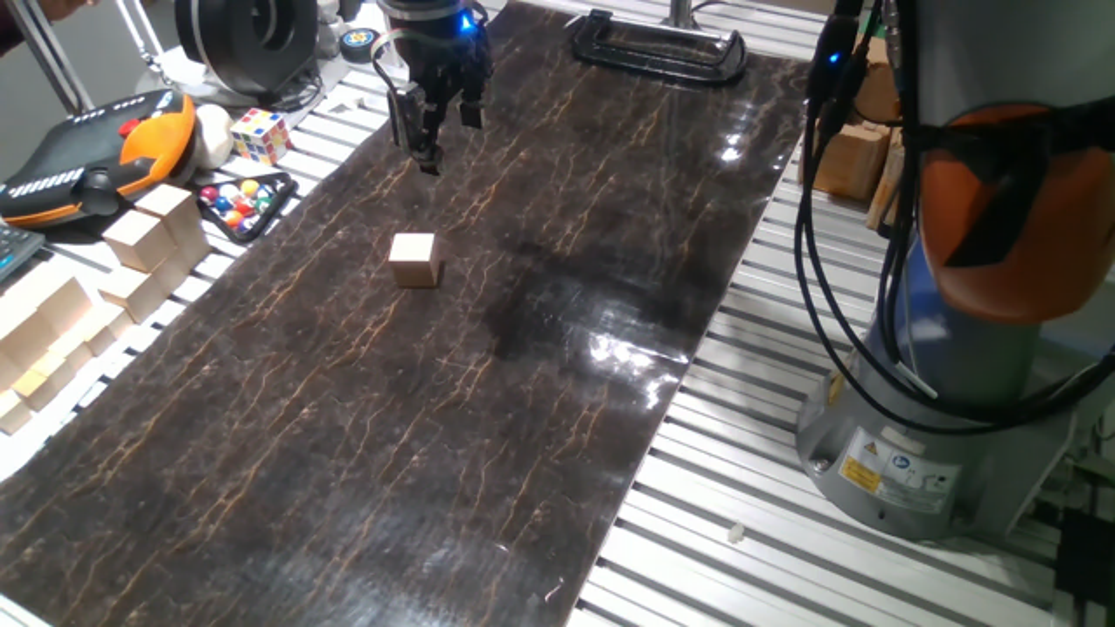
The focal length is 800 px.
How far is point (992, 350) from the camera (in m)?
0.54
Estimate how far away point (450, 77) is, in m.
0.78
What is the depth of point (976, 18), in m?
0.45
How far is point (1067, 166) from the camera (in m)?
0.46
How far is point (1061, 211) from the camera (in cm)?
46.8
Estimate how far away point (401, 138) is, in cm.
76.4
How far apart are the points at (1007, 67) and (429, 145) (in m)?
0.50
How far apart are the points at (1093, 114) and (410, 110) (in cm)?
52.3
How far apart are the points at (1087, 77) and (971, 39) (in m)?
0.07
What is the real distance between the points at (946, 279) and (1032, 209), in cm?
6.7
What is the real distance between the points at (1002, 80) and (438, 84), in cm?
48.3
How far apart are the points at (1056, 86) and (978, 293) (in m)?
0.13
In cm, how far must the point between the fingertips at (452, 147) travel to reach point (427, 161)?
5.6
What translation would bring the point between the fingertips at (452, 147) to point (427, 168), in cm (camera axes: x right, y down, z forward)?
-1.9, 3.0, -4.4
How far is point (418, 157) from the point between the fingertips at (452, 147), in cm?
6.0
